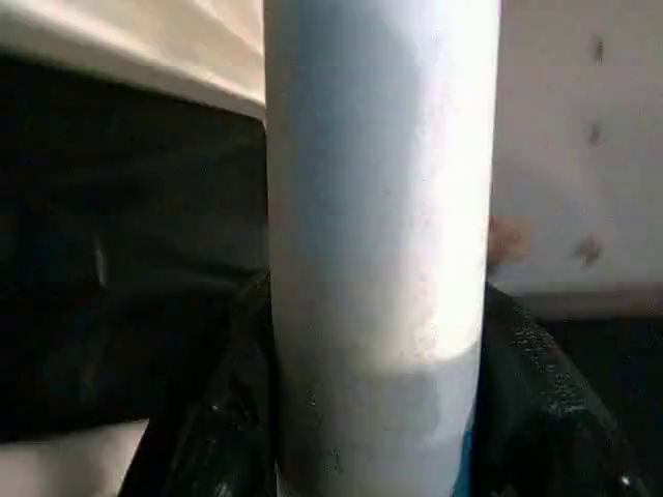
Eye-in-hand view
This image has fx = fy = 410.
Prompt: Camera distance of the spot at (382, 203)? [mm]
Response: 63 mm

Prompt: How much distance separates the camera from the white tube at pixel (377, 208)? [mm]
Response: 63 mm

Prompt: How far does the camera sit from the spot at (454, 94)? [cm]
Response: 6.2 cm

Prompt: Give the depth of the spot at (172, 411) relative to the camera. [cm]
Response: 6.2 cm

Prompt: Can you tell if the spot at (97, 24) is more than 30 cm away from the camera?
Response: No

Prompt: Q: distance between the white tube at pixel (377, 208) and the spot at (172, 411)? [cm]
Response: 4.4 cm

